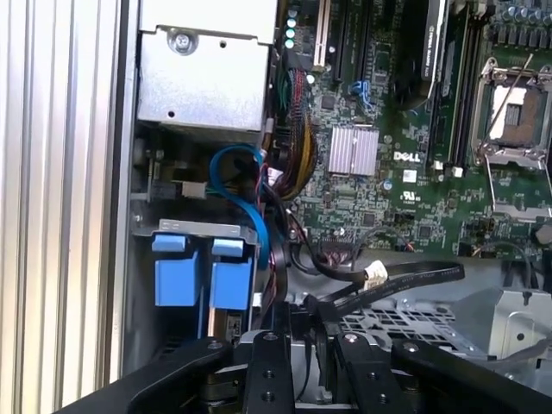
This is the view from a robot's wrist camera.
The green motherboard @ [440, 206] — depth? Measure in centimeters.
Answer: 33.2 cm
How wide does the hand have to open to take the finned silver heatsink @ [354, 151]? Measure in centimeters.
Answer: 4.3 cm
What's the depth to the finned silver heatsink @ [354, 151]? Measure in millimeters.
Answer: 315 mm
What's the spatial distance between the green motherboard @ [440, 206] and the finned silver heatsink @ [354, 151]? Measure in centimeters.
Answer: 10.4 cm
